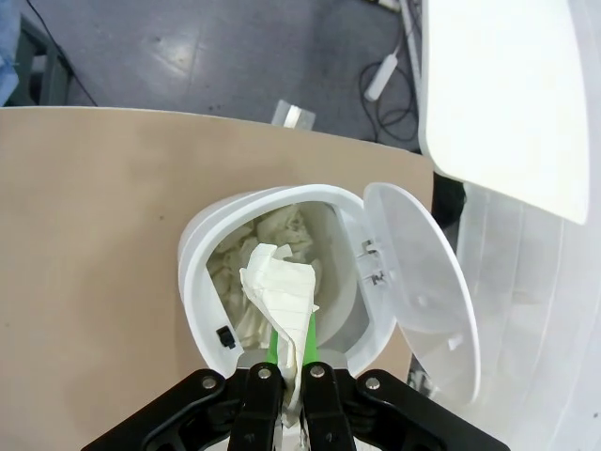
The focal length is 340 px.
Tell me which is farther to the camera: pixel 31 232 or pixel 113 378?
pixel 113 378

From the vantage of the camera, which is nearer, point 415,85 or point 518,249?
point 518,249

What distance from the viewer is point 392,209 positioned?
15.6 cm

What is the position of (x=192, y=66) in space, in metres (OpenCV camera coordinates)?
(-0.388, -0.595, 1.071)

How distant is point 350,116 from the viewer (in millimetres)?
1309

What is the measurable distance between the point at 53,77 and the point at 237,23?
699mm

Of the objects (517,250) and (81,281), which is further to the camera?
(517,250)

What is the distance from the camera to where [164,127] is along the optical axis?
10.98 inches

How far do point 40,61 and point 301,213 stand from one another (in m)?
0.97

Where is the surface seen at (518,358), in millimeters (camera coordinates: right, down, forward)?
(866, 495, 1103)

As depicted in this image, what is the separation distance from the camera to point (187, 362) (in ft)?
1.00

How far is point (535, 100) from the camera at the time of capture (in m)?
0.49

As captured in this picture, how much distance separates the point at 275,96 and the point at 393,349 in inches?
41.41

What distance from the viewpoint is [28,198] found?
23.6cm

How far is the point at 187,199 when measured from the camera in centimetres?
29.3

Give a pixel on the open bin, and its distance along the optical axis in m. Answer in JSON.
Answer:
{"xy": [192, 281], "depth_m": 0.169}

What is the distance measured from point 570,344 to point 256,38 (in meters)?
1.63

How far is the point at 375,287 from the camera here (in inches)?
8.81
